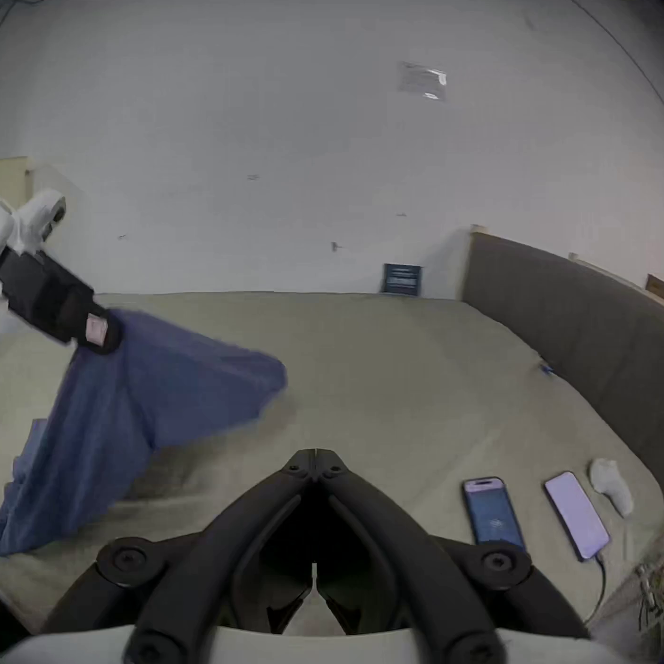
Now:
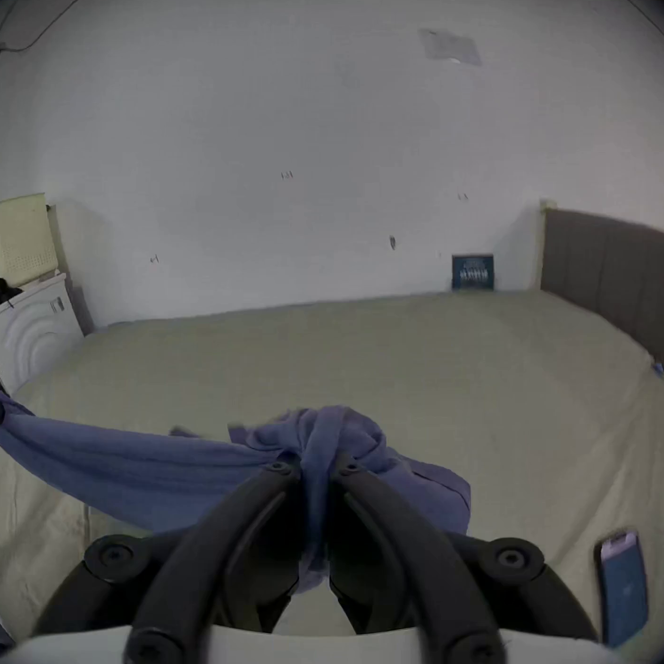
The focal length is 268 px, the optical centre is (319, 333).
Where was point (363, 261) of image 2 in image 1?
[306, 260]
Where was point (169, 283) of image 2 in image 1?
[132, 260]
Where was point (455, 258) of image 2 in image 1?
[387, 266]
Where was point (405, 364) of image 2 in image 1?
[327, 343]
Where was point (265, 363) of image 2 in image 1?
[217, 334]
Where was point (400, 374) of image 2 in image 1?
[322, 349]
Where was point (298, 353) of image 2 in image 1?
[244, 329]
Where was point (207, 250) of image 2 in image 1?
[172, 234]
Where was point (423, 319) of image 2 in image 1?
[349, 313]
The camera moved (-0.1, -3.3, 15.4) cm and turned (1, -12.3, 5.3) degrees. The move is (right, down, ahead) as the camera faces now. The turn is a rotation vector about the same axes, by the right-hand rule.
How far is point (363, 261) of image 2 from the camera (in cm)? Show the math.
In image 1: (306, 260)
Lens distortion: small
Corrected for the turn = (306, 260) rotated by (-1, 12.3, -5.3) degrees = (357, 263)
Disparity in x = 357 - 363 = -6 px, too small to triangulate
Depth ≈ 94.0 cm
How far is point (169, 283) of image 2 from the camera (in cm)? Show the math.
In image 1: (132, 260)
Lens distortion: too large to triangulate
Depth ≈ 105.4 cm
